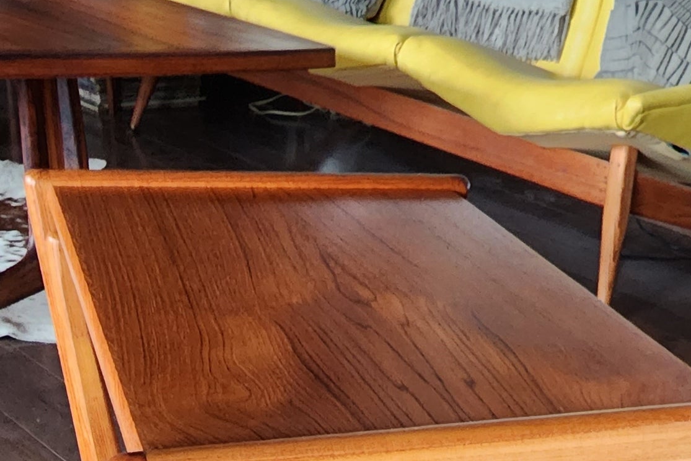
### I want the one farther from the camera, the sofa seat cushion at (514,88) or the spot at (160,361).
The sofa seat cushion at (514,88), I'd say.

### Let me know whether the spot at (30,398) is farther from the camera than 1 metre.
yes

